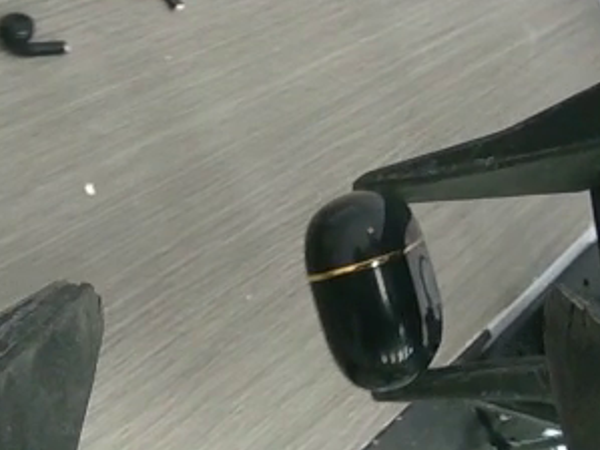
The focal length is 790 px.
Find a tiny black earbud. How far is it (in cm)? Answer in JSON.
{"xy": [13, 31], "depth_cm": 33.6}
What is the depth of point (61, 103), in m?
0.353
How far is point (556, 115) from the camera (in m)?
0.187
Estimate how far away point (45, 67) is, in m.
0.351
